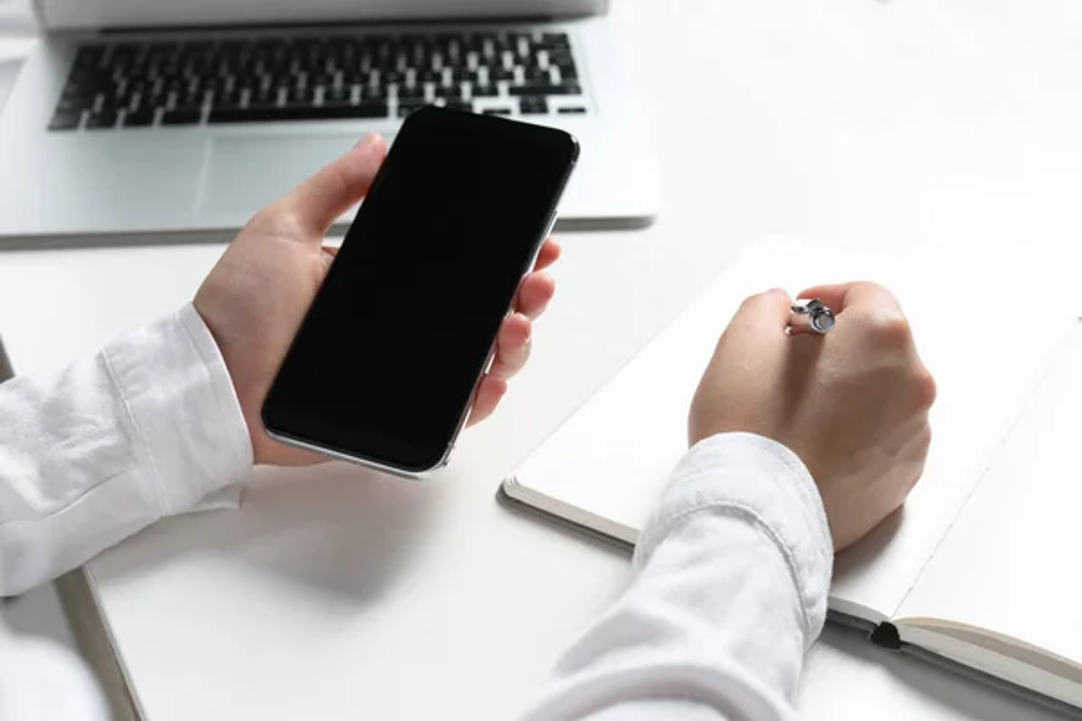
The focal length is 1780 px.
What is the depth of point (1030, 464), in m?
0.64
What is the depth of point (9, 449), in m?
0.64
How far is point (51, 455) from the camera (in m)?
0.64
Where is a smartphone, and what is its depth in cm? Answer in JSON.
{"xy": [419, 292], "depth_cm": 65.5}
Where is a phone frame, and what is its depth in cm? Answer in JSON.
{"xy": [484, 366], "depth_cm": 63.6}
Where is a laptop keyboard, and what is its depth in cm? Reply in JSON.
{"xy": [316, 80], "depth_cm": 89.4}
